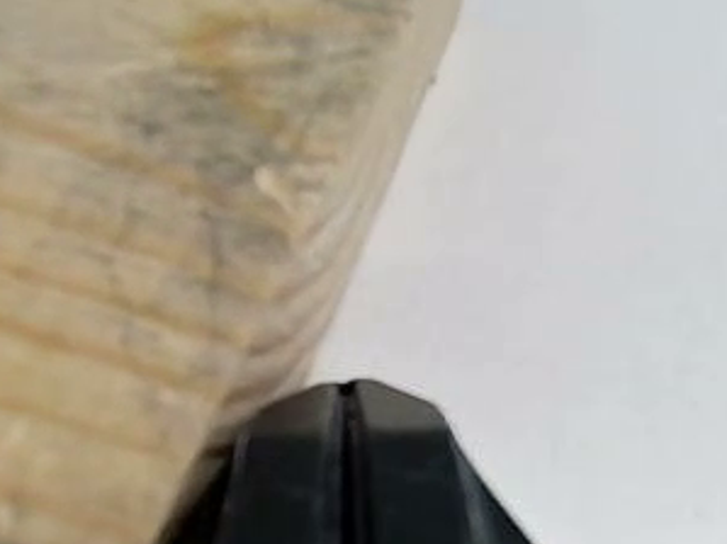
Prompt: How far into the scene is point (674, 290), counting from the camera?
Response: 123 millimeters.

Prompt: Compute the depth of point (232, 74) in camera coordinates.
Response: 109 millimeters.

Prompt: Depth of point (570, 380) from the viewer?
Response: 109 millimeters.

